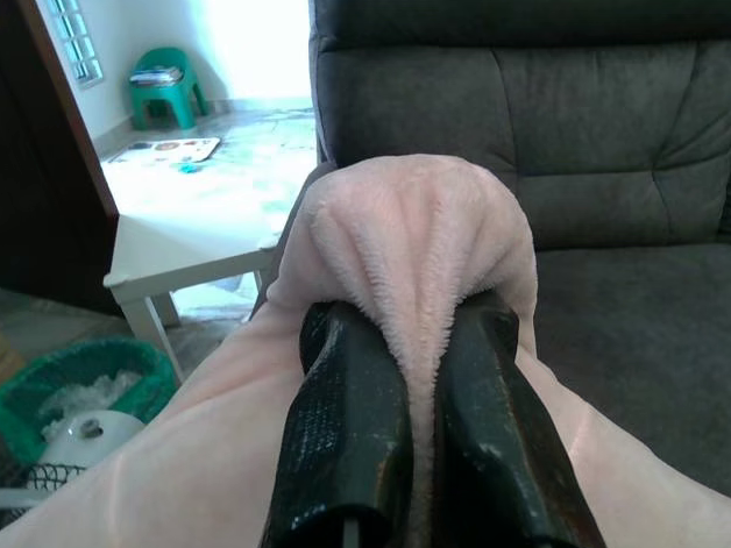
Question: What's the camera depth reading for the spot at pixel [161, 249]?
A. 0.985 meters
B. 1.607 meters
Answer: A

Question: I need to know: is the spot at pixel [256, 248] over 2 meters from the camera?
A. Yes
B. No
Answer: B

Question: Please give distance of the pillow at [417, 247] from the spot at pixel [161, 249].
A. 0.582 meters
B. 1.752 meters
C. 0.335 meters
D. 1.010 meters
Answer: D

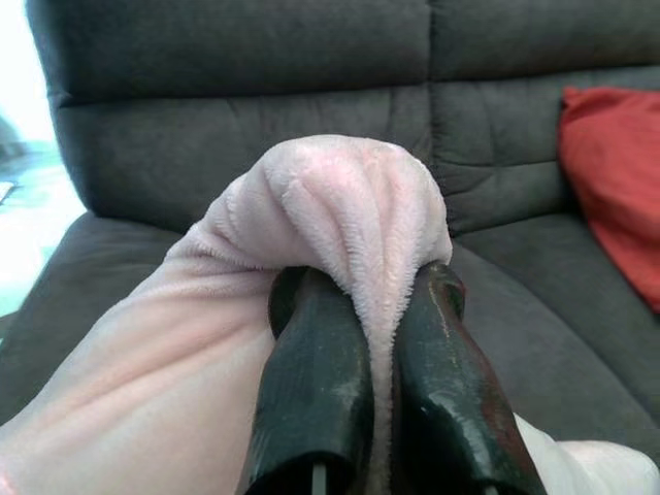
Question: What's the camera depth reading for the spot at pixel [637, 120]?
A. 0.892 meters
B. 1.733 meters
Answer: A

Question: I need to know: is the pink pillow at [351, 206] over 0.03 meters from the camera?
A. Yes
B. No
Answer: A

Question: Please give distance of the pink pillow at [351, 206] from the spot at pixel [98, 226].
A. 0.153 meters
B. 0.708 meters
C. 0.329 meters
D. 0.071 meters
Answer: B

